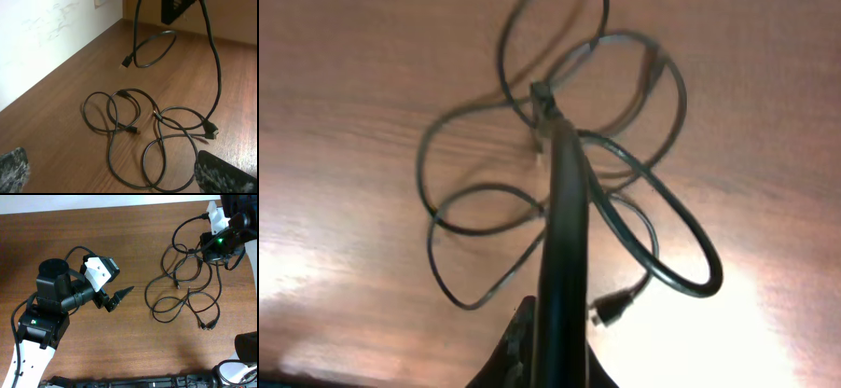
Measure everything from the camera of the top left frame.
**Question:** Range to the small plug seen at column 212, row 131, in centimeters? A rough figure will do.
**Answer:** The distance between the lens and the small plug seen at column 212, row 131 is 45 centimeters.

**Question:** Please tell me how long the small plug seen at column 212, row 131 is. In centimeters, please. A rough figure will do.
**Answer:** Measured along its longest side, the small plug seen at column 212, row 131 is about 5 centimeters.

